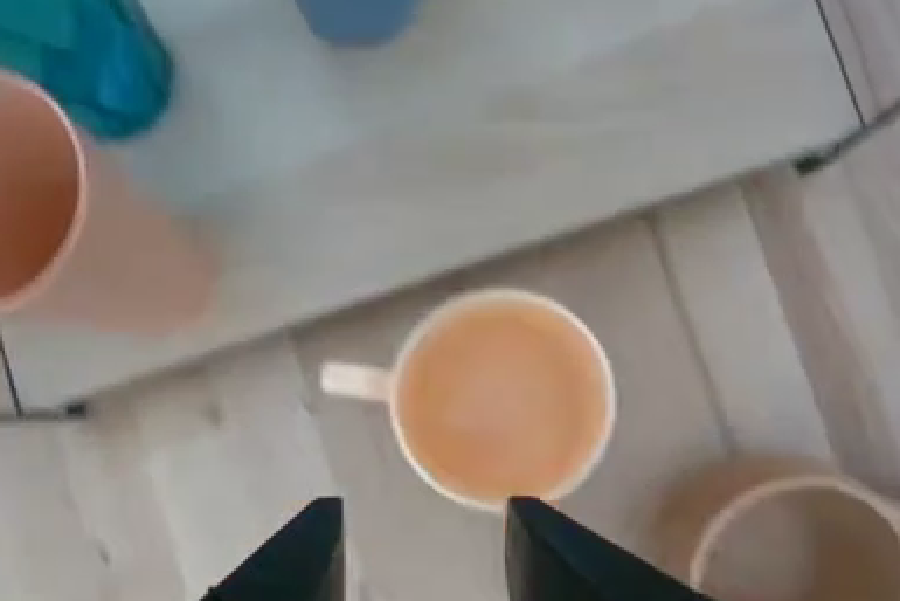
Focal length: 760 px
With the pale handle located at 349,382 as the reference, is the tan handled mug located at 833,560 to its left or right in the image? Right.
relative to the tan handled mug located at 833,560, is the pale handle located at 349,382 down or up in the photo Up.
